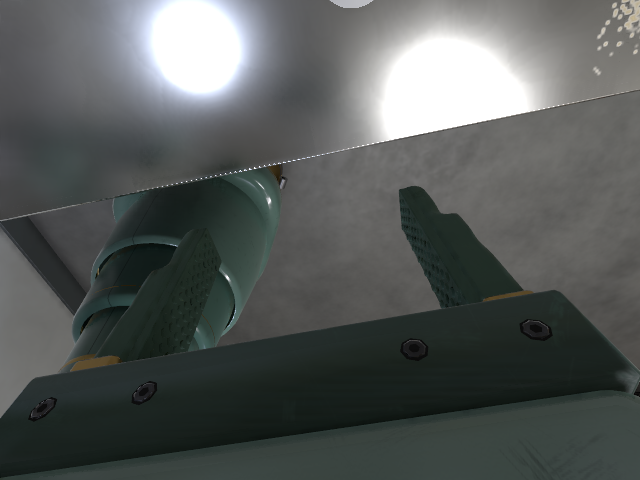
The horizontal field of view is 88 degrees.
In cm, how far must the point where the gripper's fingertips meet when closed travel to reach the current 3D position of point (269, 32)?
19.8

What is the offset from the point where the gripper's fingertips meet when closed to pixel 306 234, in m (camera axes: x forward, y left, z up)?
(1.098, 0.044, 0.015)

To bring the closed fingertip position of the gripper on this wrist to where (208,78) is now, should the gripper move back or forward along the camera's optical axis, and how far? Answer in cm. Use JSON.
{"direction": "forward", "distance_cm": 12.7}

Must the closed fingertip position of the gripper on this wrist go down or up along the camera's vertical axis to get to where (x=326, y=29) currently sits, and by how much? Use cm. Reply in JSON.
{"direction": "up", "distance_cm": 16.2}

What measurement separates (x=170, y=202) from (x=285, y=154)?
0.487 metres

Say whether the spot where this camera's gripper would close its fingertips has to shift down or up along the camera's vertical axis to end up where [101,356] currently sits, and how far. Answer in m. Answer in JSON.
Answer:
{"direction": "down", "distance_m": 0.038}

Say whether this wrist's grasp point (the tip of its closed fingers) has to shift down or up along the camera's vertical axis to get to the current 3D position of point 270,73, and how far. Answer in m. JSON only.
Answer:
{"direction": "up", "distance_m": 0.135}

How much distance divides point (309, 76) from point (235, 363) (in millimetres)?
272

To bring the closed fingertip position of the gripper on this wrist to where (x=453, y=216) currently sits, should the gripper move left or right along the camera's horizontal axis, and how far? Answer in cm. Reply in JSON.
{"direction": "right", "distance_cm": 5.3}

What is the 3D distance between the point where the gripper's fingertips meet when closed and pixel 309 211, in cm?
105.2

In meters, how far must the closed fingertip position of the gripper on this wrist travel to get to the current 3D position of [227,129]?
0.194

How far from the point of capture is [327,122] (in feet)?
0.990

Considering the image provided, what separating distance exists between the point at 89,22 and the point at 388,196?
39.85 inches

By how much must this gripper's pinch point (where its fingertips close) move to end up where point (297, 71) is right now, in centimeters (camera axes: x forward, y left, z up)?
(12.6, 1.2, 13.6)

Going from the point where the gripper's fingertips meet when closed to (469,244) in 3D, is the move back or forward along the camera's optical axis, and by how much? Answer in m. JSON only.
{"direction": "back", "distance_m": 0.052}

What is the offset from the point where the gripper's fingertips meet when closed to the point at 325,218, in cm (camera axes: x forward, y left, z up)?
(106.4, -2.7, 7.3)

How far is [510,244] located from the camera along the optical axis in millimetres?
1301

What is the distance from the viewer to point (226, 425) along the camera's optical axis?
0.053m

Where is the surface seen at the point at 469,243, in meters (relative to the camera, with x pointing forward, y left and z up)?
(0.101, -0.046, -0.001)

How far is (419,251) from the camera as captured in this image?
0.406ft
